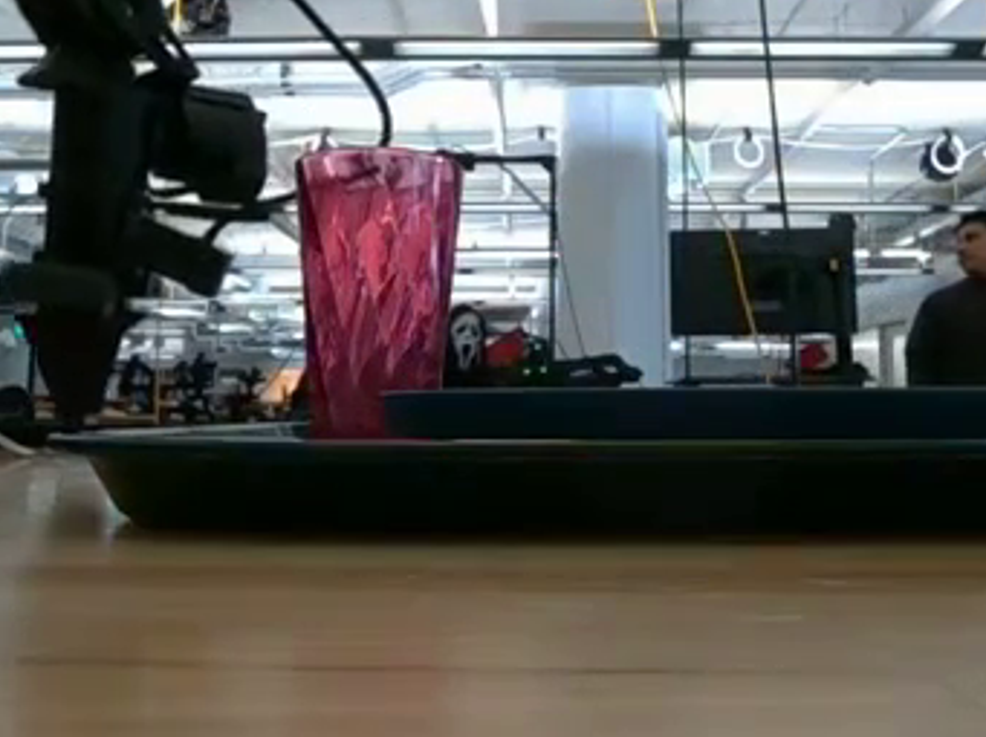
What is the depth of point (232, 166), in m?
0.63
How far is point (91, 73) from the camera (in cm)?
56.3
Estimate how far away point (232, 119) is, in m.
0.63
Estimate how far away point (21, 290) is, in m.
0.50
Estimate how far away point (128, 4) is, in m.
0.56
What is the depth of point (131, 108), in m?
0.57
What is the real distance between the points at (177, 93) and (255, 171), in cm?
7.0
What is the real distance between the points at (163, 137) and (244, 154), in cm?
5.1
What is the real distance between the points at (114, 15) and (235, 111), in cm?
10.2
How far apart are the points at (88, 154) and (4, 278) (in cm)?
10.1
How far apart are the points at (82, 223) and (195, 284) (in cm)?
7.3
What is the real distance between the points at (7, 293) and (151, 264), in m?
0.09
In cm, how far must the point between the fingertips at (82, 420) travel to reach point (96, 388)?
2.7
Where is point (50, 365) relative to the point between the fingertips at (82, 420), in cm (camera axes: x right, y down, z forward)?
-0.2, -3.7, -3.7
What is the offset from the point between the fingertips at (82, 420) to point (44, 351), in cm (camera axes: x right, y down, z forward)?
-0.3, -4.5, -4.0
